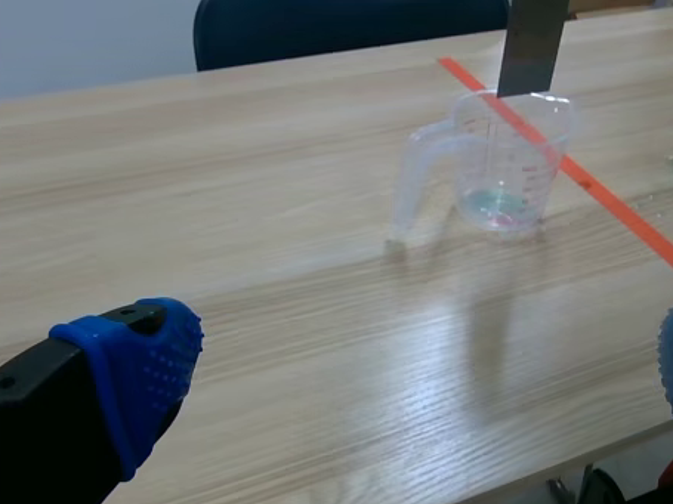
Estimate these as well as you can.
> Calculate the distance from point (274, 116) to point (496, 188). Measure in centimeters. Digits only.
28.6
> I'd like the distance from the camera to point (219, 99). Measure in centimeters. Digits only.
66.1
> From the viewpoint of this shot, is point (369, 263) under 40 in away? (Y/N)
Y
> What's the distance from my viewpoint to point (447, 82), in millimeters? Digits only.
682
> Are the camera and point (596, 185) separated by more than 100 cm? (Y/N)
N
